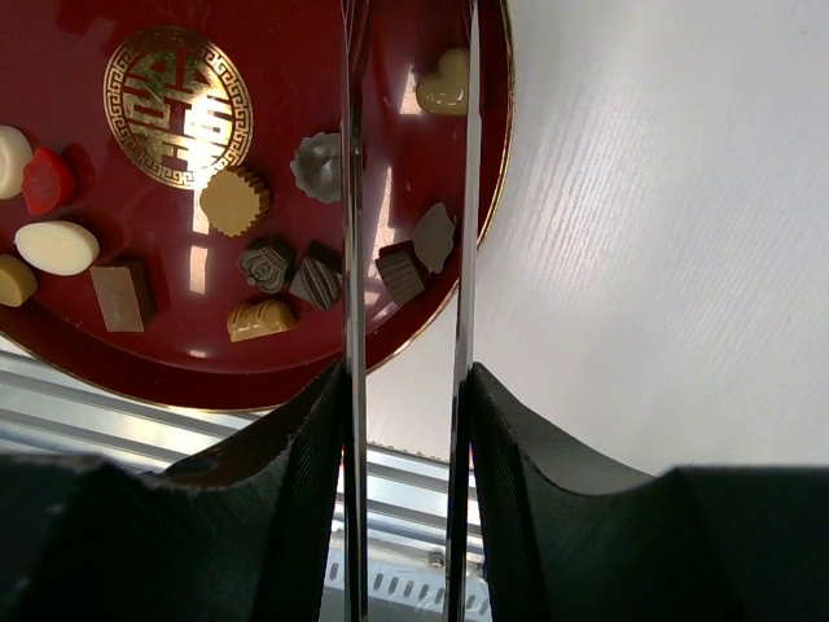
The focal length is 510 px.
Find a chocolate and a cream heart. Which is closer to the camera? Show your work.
Chocolate: at (402, 274), depth ≈ 24.2 cm
Cream heart: at (448, 80), depth ≈ 21.0 cm
Compare the depths: 21.0 < 24.2
Answer: cream heart
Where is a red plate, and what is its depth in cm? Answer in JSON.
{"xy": [390, 154], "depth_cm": 23.3}
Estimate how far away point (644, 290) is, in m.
0.255
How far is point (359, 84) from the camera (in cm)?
22.1
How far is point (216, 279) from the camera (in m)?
0.264
